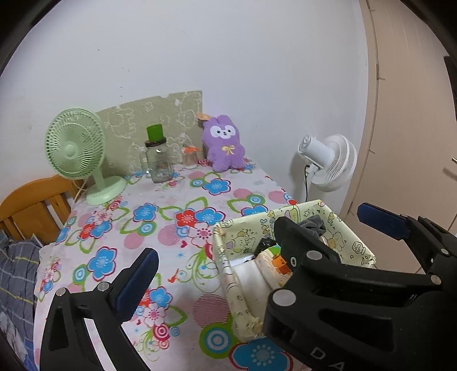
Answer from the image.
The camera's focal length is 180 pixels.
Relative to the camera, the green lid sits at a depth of 19 inches.
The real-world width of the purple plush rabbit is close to 5 inches.
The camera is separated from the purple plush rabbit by 23 inches.
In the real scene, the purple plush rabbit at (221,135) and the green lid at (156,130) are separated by 9 inches, point to point.
